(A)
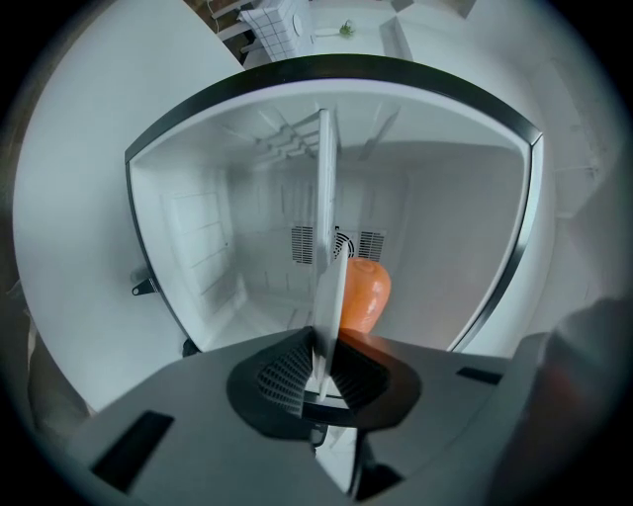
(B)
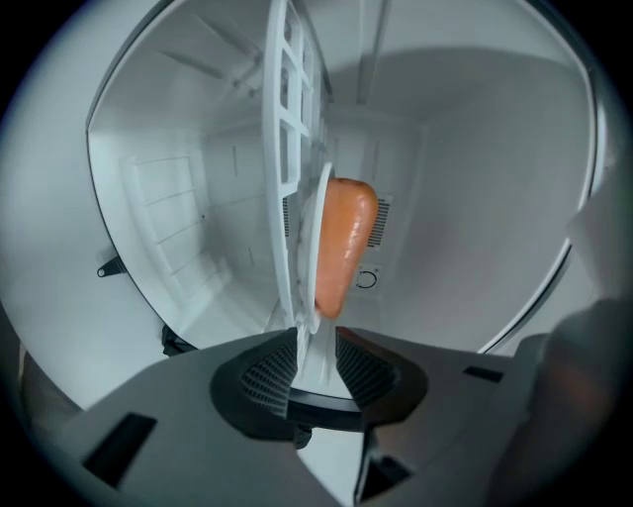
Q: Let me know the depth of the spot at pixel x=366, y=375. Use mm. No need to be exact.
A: Somewhere near 65 millimeters.
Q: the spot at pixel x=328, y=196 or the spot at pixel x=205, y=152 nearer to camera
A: Should be the spot at pixel x=328, y=196.
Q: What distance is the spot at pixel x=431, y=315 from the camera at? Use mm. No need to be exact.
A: Close to 137 millimeters.
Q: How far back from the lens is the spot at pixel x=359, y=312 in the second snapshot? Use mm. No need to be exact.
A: Roughly 287 millimeters.
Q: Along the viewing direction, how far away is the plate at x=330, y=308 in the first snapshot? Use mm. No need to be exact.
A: The camera is 95 millimeters from the plate at x=330, y=308 in the first snapshot.
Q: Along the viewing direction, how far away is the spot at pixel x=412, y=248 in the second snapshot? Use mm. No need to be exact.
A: Estimated at 214 millimeters.
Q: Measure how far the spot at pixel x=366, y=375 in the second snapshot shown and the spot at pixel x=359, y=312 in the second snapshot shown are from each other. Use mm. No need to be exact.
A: Estimated: 235 millimeters.
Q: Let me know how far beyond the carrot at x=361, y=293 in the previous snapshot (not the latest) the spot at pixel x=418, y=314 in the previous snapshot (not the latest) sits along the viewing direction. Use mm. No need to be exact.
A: Looks like 87 millimeters.
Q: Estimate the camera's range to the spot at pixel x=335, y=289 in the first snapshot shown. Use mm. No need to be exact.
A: It's 94 millimeters away.
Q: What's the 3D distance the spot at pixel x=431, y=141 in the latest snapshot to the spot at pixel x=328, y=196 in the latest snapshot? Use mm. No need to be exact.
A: About 205 millimeters.
